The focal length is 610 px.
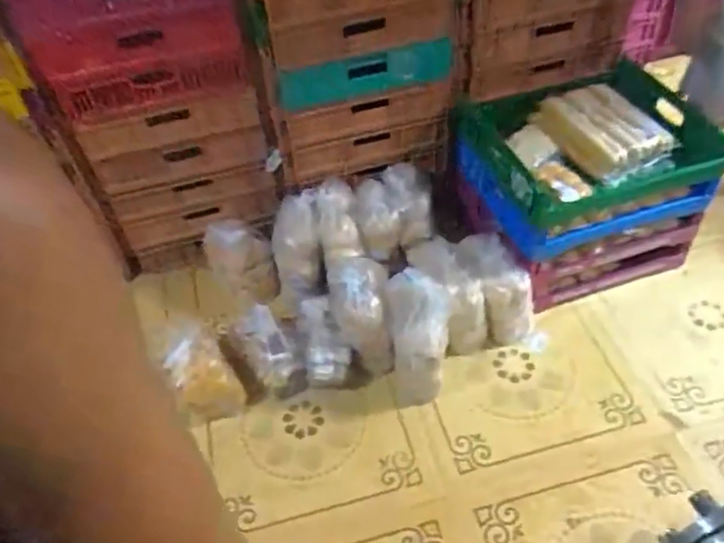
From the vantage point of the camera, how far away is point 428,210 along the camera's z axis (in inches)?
68.98

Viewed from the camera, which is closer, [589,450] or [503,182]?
[589,450]

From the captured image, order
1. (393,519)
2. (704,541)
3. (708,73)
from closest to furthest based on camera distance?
1. (704,541)
2. (393,519)
3. (708,73)

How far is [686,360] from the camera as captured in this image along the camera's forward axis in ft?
5.630

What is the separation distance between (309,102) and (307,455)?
0.926 m

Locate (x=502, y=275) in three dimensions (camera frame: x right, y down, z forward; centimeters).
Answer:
(35.4, 1.1, 154.3)

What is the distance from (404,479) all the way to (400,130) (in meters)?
0.925

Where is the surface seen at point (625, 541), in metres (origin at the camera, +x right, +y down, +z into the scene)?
(0.562, 0.577, 1.310)

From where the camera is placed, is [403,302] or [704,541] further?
[403,302]

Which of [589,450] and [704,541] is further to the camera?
[589,450]

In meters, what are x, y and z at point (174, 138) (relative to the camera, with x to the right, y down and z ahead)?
(-0.510, -0.364, 1.676)

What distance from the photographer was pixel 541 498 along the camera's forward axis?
55.40 inches

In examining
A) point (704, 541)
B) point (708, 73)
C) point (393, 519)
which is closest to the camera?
point (704, 541)

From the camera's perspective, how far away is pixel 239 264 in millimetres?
1808

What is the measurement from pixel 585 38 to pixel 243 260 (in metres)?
1.138

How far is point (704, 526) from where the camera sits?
28.66 inches

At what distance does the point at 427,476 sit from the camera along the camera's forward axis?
4.776ft

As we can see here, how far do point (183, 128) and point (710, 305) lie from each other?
1538mm

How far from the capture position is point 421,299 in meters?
1.468

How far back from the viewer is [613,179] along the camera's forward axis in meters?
1.510

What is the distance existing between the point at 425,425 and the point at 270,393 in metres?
0.401

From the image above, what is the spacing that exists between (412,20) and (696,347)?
1.179m

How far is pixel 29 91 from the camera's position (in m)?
1.506
